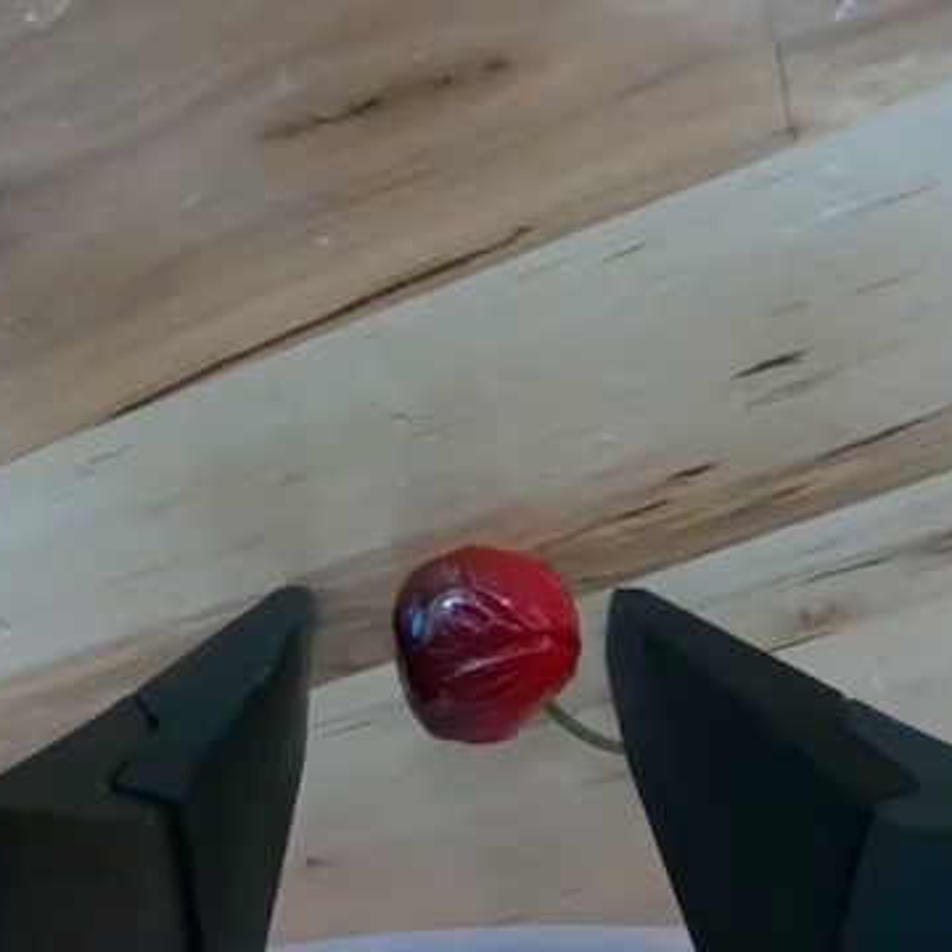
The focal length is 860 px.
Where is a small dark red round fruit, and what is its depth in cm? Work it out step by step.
Position in the image: (482, 617)
Edge pixels: (487, 548), (487, 741)
Size in pixels = 741 - 548 = 193 px
Physical size ≈ 2.2 cm
Depth = focal length · physical size / size in pixels = 860 · 2.2 / 193 = 9.8 cm
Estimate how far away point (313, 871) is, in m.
0.131
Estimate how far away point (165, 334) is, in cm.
9.3
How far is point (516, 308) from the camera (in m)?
0.092
